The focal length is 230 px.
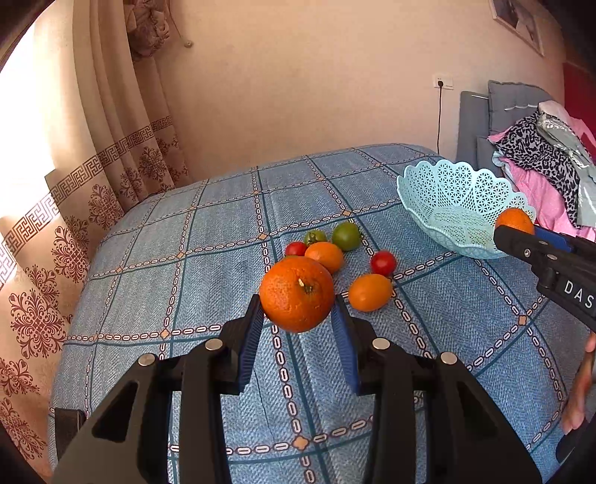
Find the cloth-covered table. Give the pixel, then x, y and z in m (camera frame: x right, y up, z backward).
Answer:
(231, 231), at (-0.098, 0.020, -0.340)

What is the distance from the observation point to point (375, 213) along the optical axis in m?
0.324

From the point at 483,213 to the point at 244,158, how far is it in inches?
43.03

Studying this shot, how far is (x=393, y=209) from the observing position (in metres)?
0.324

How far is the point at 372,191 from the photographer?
36.4cm

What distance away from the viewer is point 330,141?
44.42 inches

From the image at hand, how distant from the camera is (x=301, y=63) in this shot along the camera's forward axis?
846 mm

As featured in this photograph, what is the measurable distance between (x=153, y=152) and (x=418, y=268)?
2.784ft

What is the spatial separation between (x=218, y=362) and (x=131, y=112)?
85.1cm

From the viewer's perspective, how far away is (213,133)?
1002 millimetres

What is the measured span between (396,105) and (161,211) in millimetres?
1256

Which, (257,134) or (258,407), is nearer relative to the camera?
(258,407)

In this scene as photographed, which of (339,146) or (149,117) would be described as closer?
(149,117)

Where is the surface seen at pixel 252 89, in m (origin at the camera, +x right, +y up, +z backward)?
(-0.205, 0.736, -0.898)

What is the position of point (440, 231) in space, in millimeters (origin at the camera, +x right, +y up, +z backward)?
(142, 13, -192)

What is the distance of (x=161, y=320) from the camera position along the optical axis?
22.7 centimetres

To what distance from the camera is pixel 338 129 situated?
1.088 m

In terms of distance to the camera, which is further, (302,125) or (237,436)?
(302,125)
